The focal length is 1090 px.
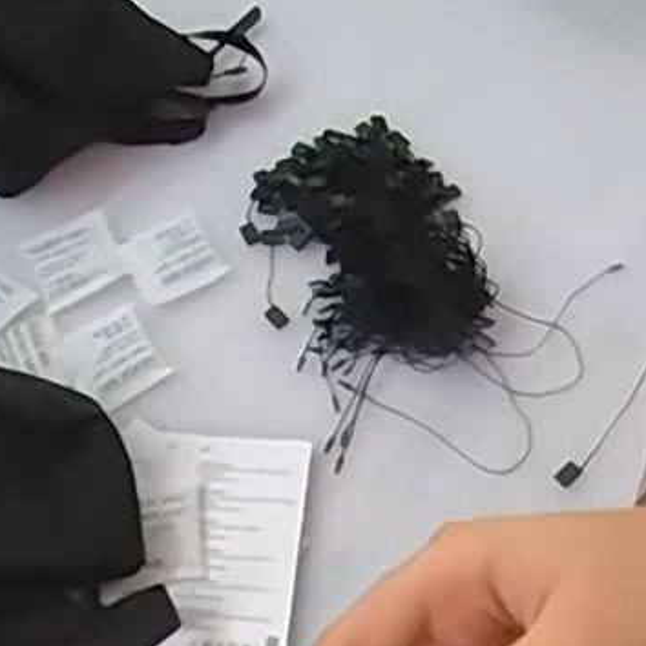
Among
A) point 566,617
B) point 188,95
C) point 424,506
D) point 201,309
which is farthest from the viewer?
point 188,95

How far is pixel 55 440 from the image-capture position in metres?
0.42

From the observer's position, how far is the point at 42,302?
0.48 m

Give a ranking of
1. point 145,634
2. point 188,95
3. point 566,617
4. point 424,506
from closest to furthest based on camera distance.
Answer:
point 566,617 → point 145,634 → point 424,506 → point 188,95

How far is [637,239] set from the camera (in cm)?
48.2

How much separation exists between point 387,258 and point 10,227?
6.71 inches

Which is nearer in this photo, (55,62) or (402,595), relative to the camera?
(402,595)

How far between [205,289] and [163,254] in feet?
0.08

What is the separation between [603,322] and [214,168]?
193 millimetres

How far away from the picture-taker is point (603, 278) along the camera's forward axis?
480 millimetres

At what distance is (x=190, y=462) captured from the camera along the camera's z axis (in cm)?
44.2

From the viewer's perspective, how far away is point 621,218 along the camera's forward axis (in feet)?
1.61

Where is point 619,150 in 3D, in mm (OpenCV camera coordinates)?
(140, -81, 506)

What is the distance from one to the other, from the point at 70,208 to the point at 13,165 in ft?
0.10

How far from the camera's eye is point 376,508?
1.424 ft

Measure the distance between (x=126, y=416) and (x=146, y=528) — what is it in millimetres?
49

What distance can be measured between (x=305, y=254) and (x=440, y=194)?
69 mm

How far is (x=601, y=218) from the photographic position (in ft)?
1.63

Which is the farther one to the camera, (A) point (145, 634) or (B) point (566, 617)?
(A) point (145, 634)

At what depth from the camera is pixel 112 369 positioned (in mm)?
461

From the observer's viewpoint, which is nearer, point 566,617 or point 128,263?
point 566,617

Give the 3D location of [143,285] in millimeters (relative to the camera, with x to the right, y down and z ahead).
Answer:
(-78, -16, 480)

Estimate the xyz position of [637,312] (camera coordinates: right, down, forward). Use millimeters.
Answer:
(137, -4, 469)
